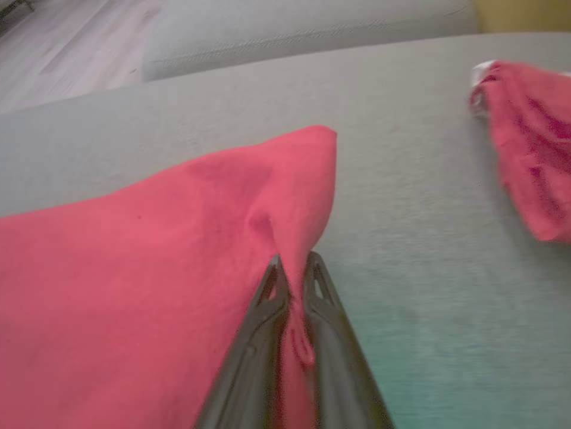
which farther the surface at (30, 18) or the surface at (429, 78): The surface at (30, 18)
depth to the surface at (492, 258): 0.145 metres
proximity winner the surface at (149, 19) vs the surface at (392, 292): The surface at (392, 292)
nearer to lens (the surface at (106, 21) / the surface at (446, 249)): The surface at (446, 249)
